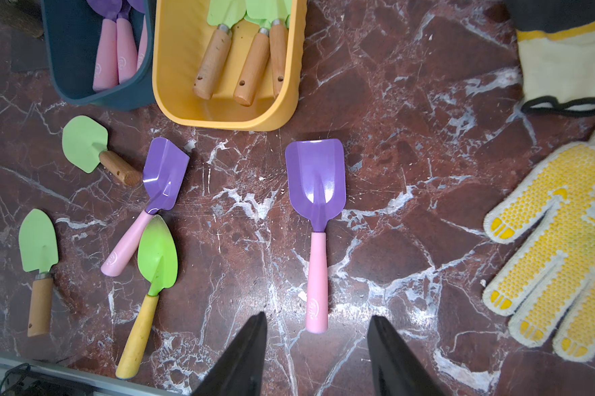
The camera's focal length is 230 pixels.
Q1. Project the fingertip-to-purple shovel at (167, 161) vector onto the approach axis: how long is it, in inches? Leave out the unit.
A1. 9

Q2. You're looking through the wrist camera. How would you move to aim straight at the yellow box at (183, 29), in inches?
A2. left 6, up 5

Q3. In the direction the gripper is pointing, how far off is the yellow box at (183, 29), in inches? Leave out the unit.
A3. 11

